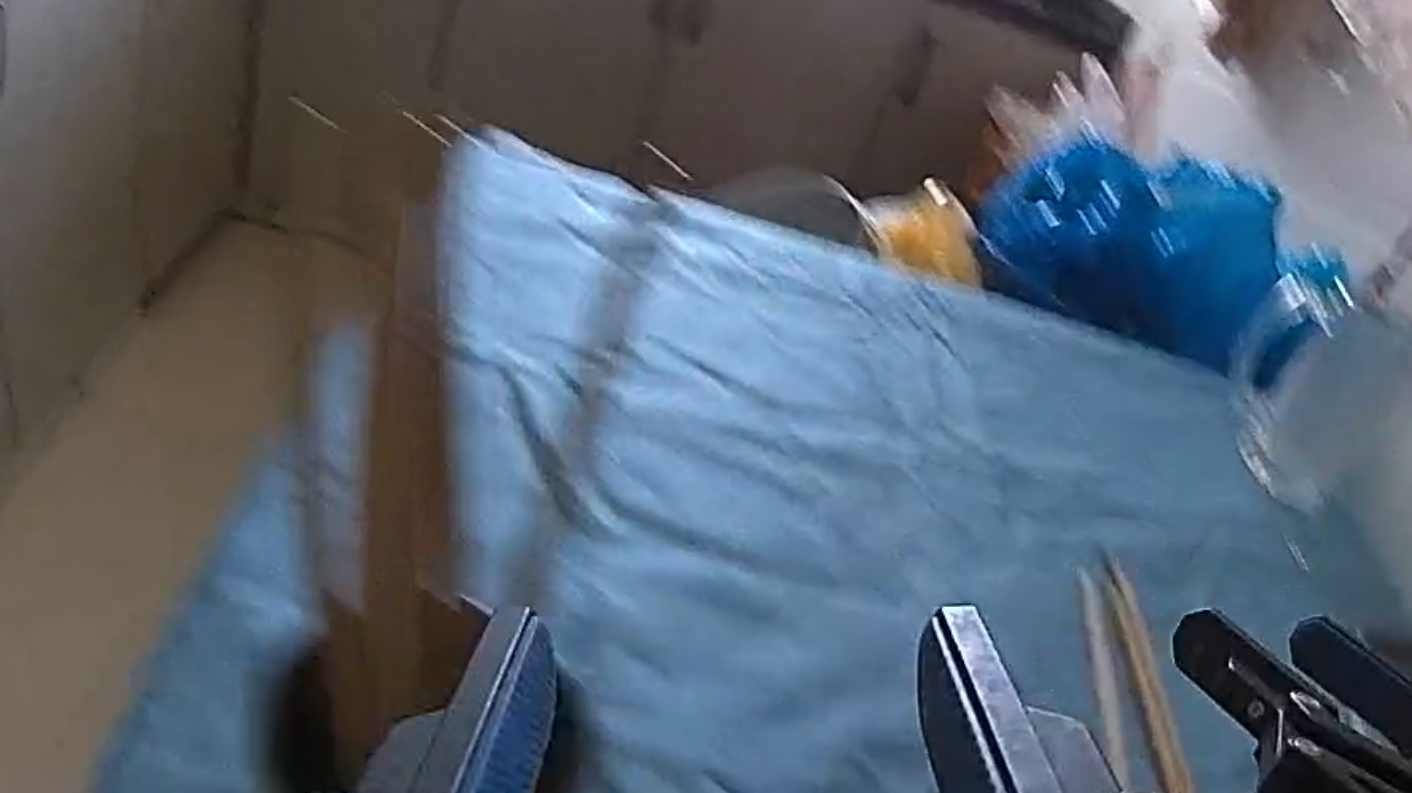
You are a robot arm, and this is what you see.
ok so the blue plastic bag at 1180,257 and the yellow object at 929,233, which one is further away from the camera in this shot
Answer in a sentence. The yellow object, it's more distant.
